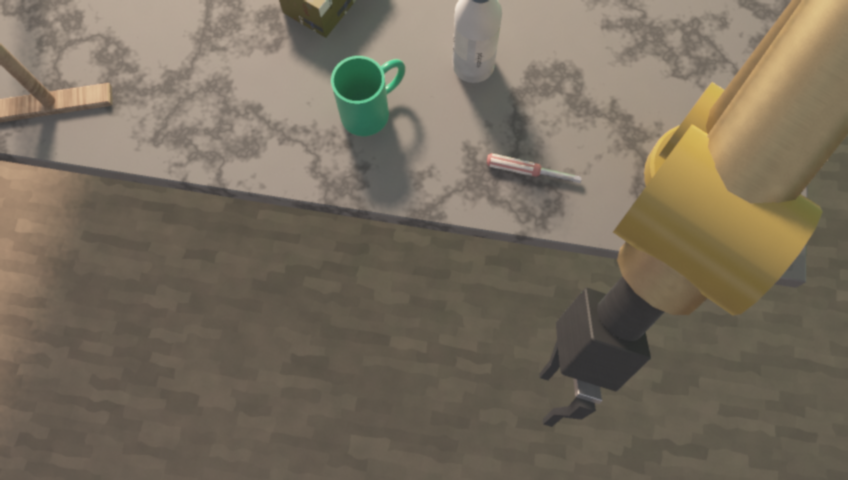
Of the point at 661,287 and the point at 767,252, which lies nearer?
the point at 767,252

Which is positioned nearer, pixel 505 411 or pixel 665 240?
pixel 665 240

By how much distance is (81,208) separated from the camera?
5.983 feet

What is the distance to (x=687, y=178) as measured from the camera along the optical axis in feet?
1.711

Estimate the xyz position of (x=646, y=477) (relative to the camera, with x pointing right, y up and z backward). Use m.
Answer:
(0.485, -0.517, -1.616)

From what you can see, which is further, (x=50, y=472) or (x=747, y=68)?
(x=50, y=472)

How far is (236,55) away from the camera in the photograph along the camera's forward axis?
3.328 feet

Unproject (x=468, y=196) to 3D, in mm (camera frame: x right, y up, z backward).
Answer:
(57, 56, -947)

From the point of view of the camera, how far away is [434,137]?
973mm

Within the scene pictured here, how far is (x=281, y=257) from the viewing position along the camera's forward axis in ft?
5.837

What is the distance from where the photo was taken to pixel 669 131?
3.072 ft

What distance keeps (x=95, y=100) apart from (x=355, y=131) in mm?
349

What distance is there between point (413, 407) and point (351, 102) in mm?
950

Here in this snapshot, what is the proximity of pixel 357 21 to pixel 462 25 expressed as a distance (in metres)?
0.204

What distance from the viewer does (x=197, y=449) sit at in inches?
64.79

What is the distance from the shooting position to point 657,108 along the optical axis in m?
0.982

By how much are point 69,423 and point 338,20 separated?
1.176m
